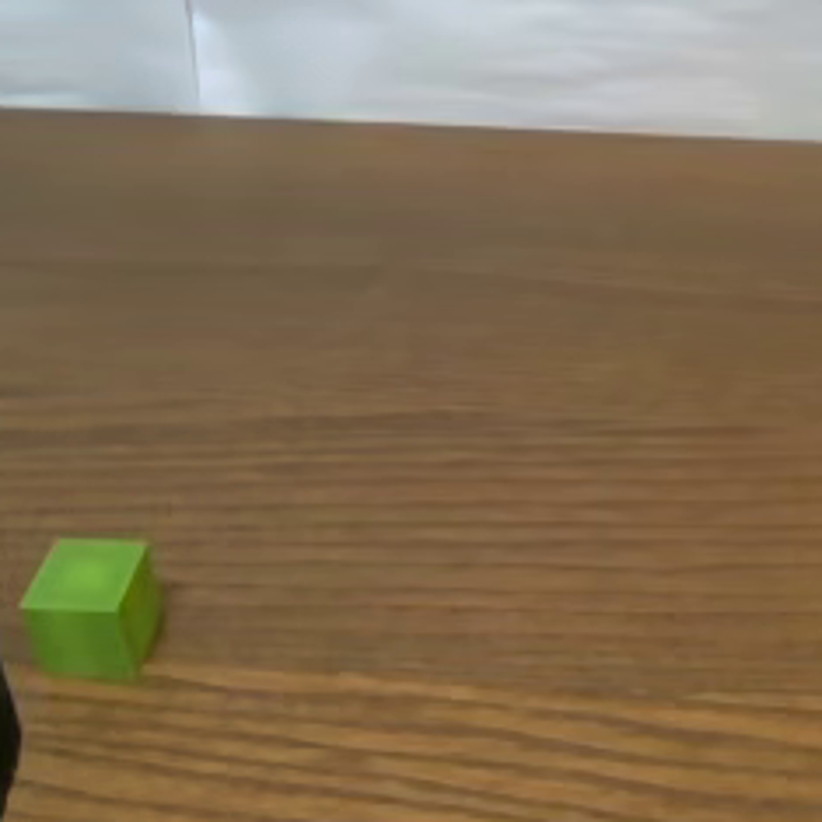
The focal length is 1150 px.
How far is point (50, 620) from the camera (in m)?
0.30
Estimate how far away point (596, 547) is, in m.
0.36
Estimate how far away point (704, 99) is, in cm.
63.2
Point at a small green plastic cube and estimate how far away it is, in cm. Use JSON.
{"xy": [92, 596], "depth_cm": 30.1}
